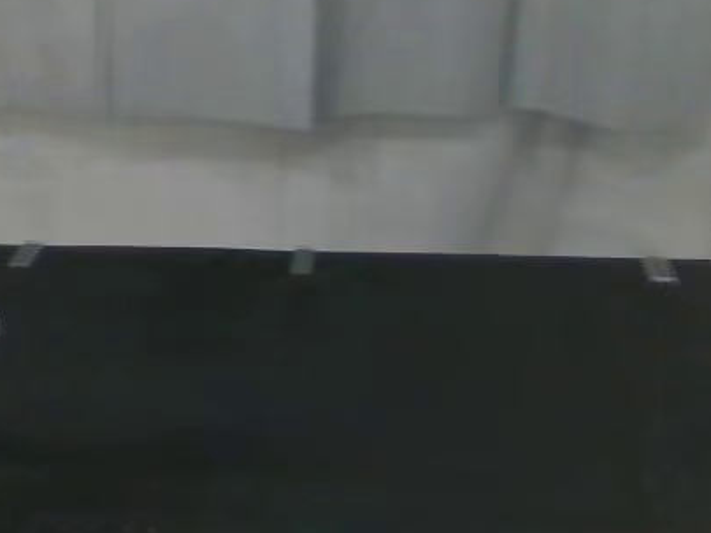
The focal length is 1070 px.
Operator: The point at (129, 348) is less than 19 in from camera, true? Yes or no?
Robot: No
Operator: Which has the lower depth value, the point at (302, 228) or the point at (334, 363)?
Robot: point at (334, 363)
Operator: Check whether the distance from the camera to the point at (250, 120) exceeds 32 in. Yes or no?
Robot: Yes
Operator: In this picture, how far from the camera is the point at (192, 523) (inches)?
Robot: 24.9
